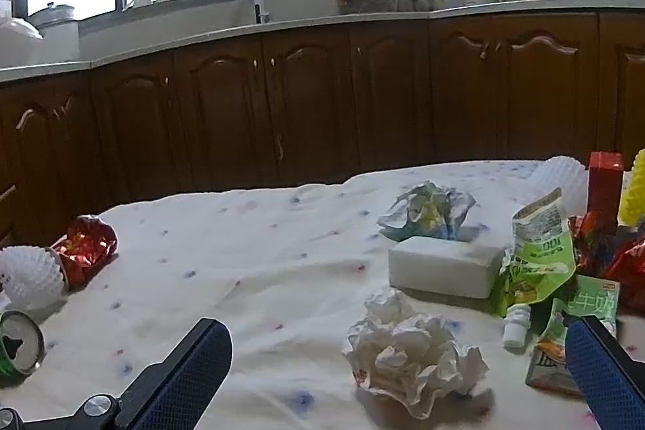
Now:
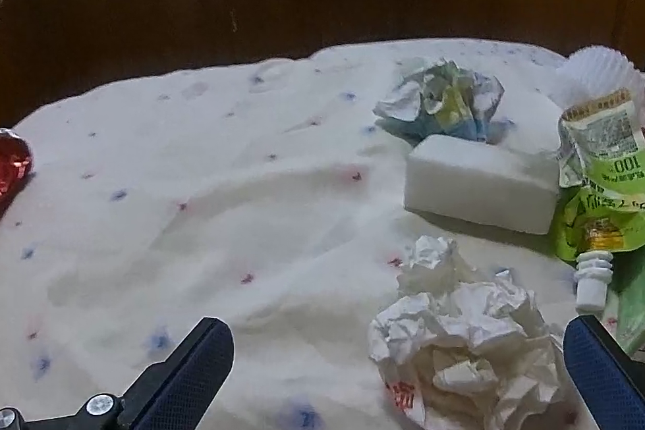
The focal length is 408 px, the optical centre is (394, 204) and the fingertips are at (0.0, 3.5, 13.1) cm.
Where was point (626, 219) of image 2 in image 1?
[538, 280]
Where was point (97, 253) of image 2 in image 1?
[171, 309]
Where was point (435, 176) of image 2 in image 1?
[405, 261]
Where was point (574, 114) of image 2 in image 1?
[522, 213]
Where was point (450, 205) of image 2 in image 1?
[418, 281]
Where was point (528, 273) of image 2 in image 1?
[469, 323]
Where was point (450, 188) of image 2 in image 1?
[416, 269]
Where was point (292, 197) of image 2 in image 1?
[314, 281]
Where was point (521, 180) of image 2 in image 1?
[464, 261]
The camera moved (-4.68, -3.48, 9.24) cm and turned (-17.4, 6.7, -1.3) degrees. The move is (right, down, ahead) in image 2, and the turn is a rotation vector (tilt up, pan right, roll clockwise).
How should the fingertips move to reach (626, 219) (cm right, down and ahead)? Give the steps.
Same point in image 1: (538, 280)
Lens distortion: too large to triangulate
Estimated depth ≈ 17.1 cm
Right of the camera ≈ 11.0 cm
Down from the camera ≈ 0.7 cm
From the fingertips = (right, down, depth) − fingertips = (11.0, 0.7, 17.1) − (0.0, 3.5, 13.1) = (11.0, -2.8, 4.0) cm
Would the fingertips close on that exact spot? no
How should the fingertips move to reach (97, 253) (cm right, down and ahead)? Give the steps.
Same point in image 1: (171, 309)
Lens distortion: too large to triangulate
Estimated depth ≈ 18.9 cm
Right of the camera ≈ -17.3 cm
Down from the camera ≈ 2.8 cm
From the fingertips = (right, down, depth) − fingertips = (-17.3, 2.8, 18.9) − (0.0, 3.5, 13.1) = (-17.3, -0.7, 5.8) cm
Would the fingertips close on that exact spot? no
